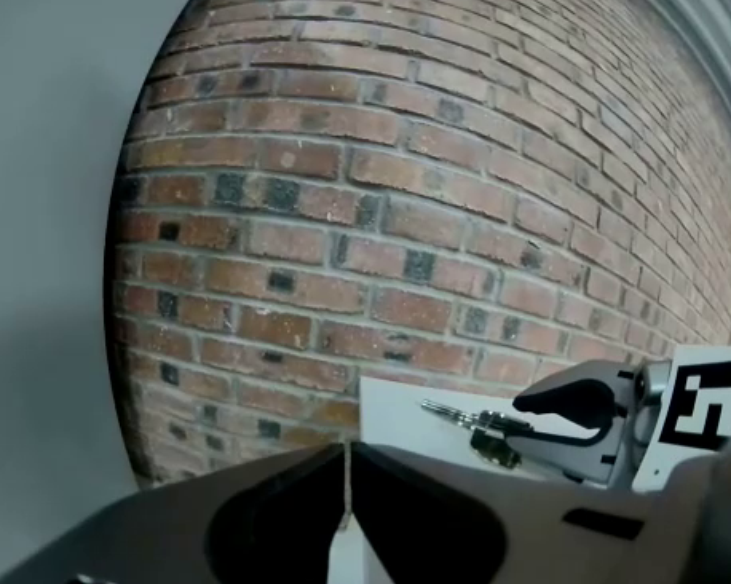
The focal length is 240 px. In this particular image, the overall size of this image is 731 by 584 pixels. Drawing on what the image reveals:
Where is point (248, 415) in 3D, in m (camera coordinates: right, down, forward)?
(-0.189, 0.196, 0.326)

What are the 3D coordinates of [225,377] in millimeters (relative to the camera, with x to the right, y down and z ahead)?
(-216, 128, 319)

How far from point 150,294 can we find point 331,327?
0.968ft

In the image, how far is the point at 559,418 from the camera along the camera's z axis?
0.30 meters

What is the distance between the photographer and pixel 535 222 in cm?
33.1

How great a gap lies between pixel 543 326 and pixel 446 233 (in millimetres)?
224

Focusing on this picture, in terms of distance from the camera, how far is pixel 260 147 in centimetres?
29.5

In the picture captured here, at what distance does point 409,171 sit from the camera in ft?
1.02

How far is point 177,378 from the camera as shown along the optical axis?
0.31 metres

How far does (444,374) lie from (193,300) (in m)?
0.39

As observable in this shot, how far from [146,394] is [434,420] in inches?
19.17

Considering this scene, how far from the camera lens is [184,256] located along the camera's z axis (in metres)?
0.30

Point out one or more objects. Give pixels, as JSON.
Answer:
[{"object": "clip", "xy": [463, 417]}]

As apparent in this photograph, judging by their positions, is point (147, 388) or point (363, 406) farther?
point (147, 388)

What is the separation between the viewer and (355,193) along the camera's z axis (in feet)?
1.02

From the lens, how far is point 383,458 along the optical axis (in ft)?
0.25

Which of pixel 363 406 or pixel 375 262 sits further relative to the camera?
pixel 375 262
